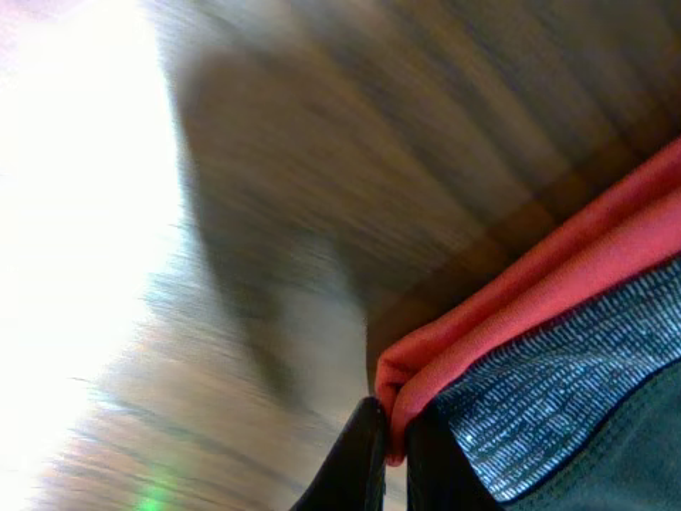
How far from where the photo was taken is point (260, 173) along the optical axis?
2.81 inches

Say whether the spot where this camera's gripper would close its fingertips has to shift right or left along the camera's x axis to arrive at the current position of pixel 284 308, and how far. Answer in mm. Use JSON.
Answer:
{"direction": "left", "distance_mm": 19}

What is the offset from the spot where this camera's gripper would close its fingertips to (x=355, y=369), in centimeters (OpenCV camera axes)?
(-0.5, -1.0, 0.1)

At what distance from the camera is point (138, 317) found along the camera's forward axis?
0.087 m

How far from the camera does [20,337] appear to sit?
89mm

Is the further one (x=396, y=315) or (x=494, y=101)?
(x=396, y=315)

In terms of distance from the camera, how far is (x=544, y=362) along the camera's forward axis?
0.085 m

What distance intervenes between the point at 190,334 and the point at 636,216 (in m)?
0.082

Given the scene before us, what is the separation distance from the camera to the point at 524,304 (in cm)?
7.9

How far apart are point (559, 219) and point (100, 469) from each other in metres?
0.116

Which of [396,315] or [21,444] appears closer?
[396,315]

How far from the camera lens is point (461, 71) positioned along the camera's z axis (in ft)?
0.205

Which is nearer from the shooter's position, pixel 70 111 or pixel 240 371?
pixel 70 111

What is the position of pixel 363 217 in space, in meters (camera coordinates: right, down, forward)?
(0.004, -0.006, 0.076)

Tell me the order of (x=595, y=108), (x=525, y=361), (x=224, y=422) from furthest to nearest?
(x=224, y=422) > (x=525, y=361) > (x=595, y=108)

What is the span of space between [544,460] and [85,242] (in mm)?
101

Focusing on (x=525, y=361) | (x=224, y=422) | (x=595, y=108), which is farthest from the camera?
(x=224, y=422)

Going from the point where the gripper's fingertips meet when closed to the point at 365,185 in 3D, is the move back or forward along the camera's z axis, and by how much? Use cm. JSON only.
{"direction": "back", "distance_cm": 2.2}

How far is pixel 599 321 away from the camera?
0.266 feet

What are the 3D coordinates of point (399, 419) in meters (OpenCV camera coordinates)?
(0.011, 0.030, 0.083)

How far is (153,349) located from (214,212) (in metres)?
0.034

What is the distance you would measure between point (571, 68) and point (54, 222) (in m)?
0.081

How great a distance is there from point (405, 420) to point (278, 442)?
4.0 cm

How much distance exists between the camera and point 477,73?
6.2 centimetres

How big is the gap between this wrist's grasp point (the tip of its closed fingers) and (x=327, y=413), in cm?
1.5

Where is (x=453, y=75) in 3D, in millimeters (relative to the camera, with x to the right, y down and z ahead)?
(16, -25, 63)

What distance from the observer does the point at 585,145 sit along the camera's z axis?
0.221 feet
